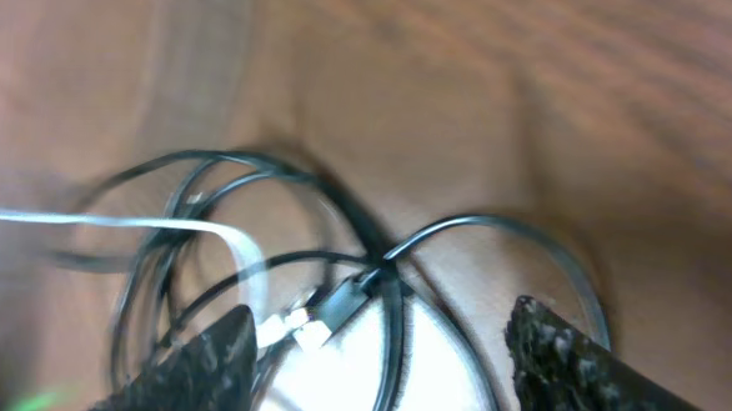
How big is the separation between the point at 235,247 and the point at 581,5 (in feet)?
0.668

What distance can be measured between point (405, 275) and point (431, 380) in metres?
0.045

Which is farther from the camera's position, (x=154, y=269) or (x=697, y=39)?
(x=154, y=269)

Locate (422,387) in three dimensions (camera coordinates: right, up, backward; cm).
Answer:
(2.4, -7.8, -17.4)

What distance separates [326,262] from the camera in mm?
200

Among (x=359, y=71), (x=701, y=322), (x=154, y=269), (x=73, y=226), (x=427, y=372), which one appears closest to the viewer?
(x=701, y=322)

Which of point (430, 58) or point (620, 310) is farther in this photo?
point (430, 58)

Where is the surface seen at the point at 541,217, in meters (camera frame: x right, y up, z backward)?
(0.072, -0.005, -0.164)

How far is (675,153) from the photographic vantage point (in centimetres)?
14.8

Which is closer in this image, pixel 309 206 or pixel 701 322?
pixel 701 322

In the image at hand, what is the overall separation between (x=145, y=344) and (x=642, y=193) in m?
0.267

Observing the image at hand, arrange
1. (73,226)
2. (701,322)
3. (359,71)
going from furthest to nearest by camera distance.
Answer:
(73,226)
(359,71)
(701,322)

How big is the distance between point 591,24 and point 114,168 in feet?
0.952

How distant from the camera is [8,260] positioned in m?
0.309

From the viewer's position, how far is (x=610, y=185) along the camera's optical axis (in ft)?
0.508

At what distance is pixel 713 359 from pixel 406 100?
0.506 ft

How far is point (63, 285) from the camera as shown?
28.0 cm

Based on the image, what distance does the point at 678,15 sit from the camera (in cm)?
15.2

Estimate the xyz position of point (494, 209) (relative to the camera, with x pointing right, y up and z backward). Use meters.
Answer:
(0.055, -0.002, -0.172)

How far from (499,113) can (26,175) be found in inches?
13.75

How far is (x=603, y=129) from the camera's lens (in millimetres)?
158

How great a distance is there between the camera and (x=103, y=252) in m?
0.268

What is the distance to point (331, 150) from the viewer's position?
0.207m
